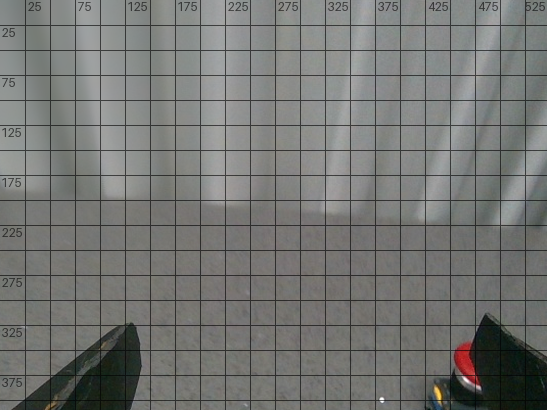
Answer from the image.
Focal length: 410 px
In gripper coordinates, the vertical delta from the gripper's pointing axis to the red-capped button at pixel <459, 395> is 17.1 cm down.
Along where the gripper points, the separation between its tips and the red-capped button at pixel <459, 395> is 12.3 cm.
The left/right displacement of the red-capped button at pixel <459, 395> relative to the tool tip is 13.5 cm right.
